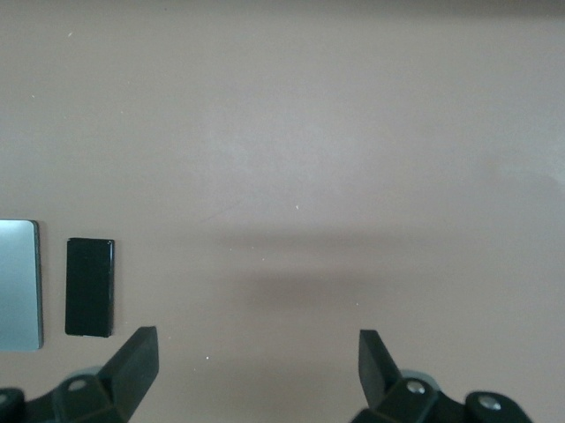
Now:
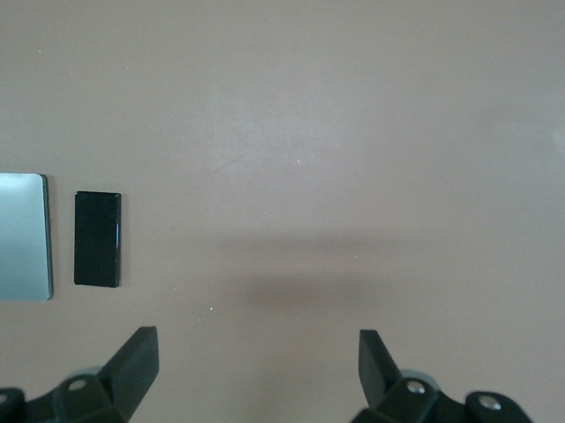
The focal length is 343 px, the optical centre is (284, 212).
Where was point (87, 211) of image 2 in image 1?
[80, 258]
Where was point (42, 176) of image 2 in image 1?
[34, 223]
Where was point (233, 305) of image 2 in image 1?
[230, 354]
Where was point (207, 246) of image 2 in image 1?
[204, 293]
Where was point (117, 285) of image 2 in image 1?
[110, 333]
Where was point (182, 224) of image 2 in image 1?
[177, 271]
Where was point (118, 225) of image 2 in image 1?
[111, 272]
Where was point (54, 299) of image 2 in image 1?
[44, 349]
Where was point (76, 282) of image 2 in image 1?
[67, 331]
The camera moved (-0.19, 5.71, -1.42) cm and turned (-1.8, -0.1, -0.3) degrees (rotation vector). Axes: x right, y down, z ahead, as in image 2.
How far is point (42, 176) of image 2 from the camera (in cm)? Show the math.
Match in image 1: (34, 223)
Lens distortion: small
Without the rotation = (34, 223) rotated by (1.8, 0.1, 0.3) degrees = (35, 211)
Disparity in y = 211 − 176 = 35 px
Pixels from centre = 211 − 212 = -1 px
Depth = (focal length × move down − pixels from centre × move ahead) ÷ disparity = (343 × 5.71 − (-1) × (-1.42)) ÷ 35 = (1958.53 − 1.42) ÷ 35 = 1957.11 ÷ 35 = 55.9 cm
